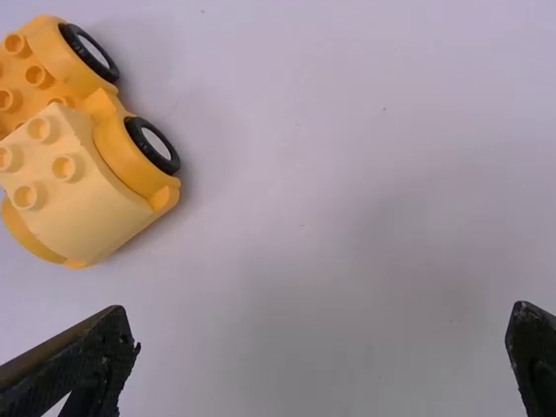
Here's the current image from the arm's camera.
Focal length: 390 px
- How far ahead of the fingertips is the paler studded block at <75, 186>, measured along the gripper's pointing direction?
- approximately 4.5cm
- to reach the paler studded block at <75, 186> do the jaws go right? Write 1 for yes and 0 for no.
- 0
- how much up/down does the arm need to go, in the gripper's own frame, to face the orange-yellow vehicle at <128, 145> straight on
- up: 2.6cm
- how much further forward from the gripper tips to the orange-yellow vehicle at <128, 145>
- approximately 5.7cm
